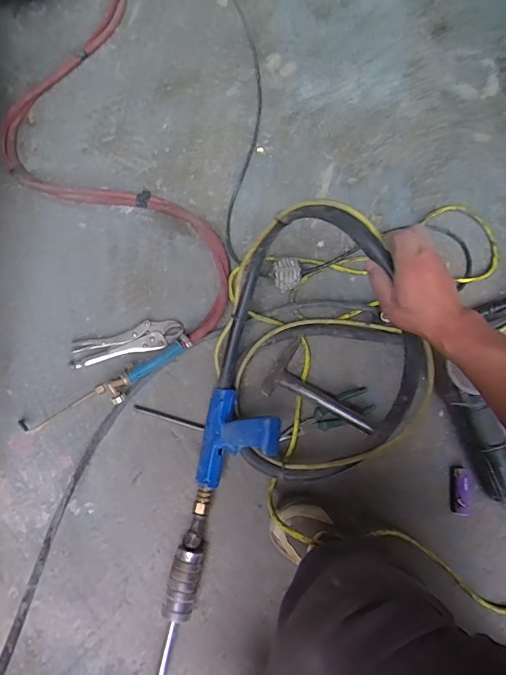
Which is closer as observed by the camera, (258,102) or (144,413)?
(144,413)

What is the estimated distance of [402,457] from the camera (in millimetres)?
761

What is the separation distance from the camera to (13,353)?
792 mm

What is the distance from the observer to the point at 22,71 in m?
0.944

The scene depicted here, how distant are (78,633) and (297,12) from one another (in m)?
1.315

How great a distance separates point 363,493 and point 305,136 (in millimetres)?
727

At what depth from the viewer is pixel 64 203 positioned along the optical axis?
34.02 inches

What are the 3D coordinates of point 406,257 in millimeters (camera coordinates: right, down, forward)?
(172, -90, 467)

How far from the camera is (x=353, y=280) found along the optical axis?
2.694ft

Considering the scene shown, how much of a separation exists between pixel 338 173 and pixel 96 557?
2.818ft

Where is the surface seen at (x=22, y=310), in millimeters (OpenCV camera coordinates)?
(-437, -51, 792)

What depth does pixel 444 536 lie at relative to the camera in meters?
0.716

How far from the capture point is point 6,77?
93.2 cm

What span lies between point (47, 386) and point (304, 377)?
475 mm

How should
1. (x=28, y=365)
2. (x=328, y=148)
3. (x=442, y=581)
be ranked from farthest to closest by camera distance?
(x=328, y=148) → (x=28, y=365) → (x=442, y=581)

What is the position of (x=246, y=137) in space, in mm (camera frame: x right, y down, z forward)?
(-14, -432, 899)

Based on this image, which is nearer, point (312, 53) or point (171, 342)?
point (171, 342)

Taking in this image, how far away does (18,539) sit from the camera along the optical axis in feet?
2.305

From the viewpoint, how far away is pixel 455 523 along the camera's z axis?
0.723 meters

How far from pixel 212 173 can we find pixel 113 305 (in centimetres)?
34.8

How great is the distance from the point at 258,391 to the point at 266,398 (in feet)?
0.062

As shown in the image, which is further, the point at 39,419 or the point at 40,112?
the point at 40,112

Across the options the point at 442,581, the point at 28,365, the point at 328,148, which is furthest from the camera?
the point at 328,148
